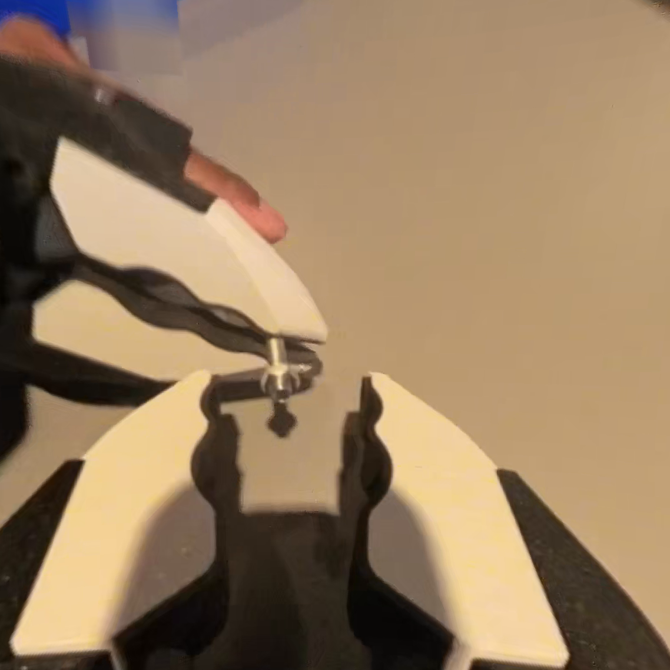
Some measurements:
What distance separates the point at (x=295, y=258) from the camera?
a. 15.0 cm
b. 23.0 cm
b.
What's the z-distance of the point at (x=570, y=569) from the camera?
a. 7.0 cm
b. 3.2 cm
a.
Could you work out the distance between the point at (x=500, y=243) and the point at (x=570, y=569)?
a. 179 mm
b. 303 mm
a.
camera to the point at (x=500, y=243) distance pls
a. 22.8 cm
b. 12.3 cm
a.
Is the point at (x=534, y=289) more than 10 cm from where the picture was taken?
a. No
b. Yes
b.
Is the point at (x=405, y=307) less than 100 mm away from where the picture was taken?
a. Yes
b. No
b.
